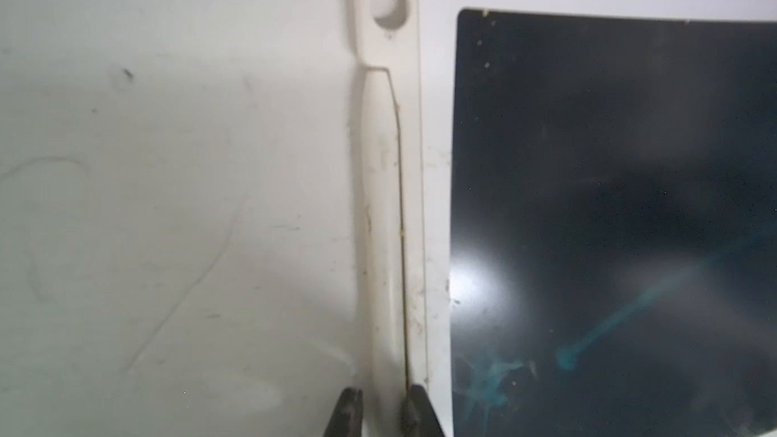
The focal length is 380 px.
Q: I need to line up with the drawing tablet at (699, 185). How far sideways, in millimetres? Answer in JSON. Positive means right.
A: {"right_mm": 93}
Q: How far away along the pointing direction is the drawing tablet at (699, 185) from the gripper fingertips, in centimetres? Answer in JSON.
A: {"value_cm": 3.8}
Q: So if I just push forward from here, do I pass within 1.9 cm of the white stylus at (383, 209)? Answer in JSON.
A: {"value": false}
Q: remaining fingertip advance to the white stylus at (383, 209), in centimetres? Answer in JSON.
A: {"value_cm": 1.4}
